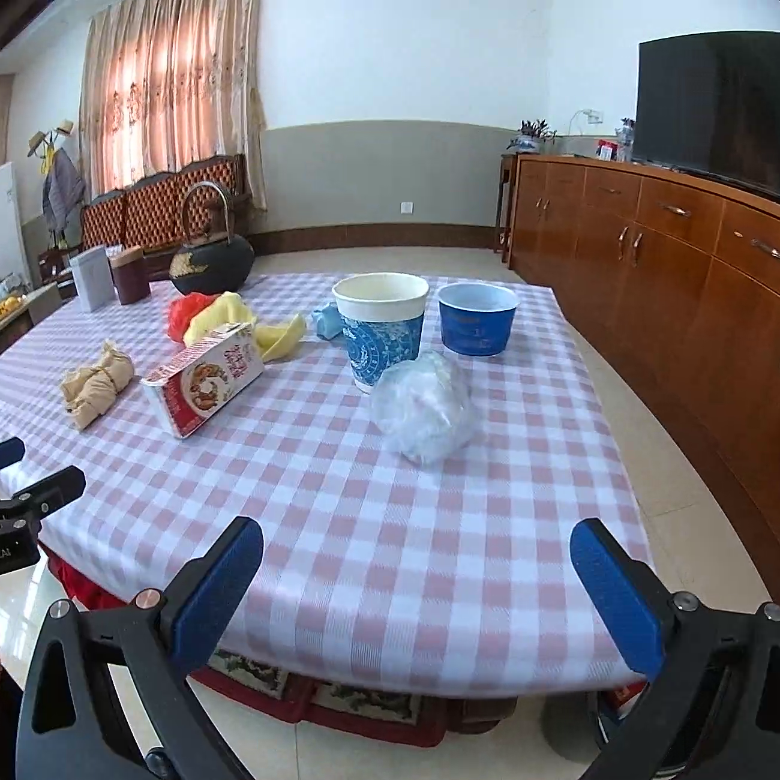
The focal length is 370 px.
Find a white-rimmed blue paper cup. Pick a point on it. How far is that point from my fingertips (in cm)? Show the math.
Where the fingertips would meet: pixel (418, 515), depth ≈ 12.9 cm
White-rimmed blue paper cup: pixel (380, 307), depth ≈ 24.6 cm
Forward = object depth − fingertip depth = 24.6 − 12.9 = 11.7 cm
Right of the fingertips ≈ -2.5 cm
Down from the fingertips ≈ -11.0 cm
Straight-line distance = √(forward² + right² + down²) = √(11.7² + (-2.5)² + (-11.0)²) = 16.3 cm
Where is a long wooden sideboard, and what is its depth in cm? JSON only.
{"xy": [646, 245], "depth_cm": 94.2}
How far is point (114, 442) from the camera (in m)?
0.244
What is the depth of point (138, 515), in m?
0.190
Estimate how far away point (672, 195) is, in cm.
76.0
